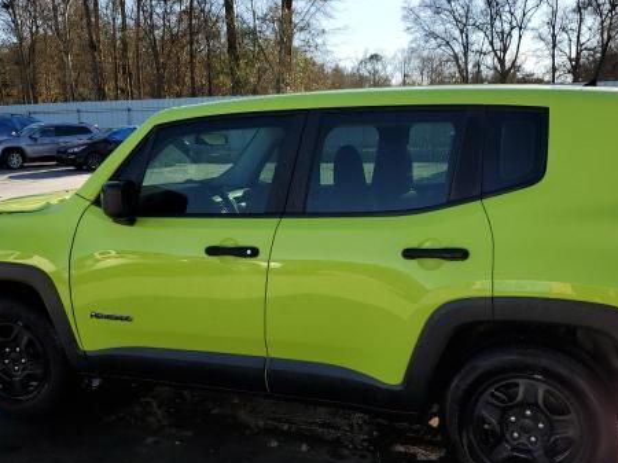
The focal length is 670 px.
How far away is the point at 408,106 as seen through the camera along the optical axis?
9.78 ft

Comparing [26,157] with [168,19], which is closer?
[26,157]

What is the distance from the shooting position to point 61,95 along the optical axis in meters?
46.8

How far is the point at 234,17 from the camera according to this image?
30.6 metres

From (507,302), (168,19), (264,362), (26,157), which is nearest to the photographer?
(507,302)

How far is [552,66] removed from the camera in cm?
5280

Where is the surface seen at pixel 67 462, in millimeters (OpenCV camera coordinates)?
(-1227, 1177, 3433)

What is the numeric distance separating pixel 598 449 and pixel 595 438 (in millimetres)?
50

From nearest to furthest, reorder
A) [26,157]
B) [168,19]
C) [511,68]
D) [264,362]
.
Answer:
[264,362] → [26,157] → [168,19] → [511,68]

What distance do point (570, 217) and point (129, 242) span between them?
6.78ft

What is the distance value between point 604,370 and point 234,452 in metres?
1.87

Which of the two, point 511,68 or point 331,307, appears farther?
point 511,68

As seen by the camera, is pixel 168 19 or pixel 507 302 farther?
pixel 168 19

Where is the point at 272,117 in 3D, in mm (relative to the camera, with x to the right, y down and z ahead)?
(-174, -548, 3272)

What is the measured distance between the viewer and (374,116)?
3061 millimetres

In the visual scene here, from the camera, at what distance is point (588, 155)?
8.65 feet

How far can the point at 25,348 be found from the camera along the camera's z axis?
3890 mm

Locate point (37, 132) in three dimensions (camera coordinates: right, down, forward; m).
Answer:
(-9.13, -3.32, 23.24)

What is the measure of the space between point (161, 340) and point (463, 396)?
1513 millimetres

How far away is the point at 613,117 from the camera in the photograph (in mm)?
2649

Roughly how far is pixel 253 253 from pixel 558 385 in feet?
4.73

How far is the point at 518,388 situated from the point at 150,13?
37.9m

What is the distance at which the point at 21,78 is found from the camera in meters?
45.3
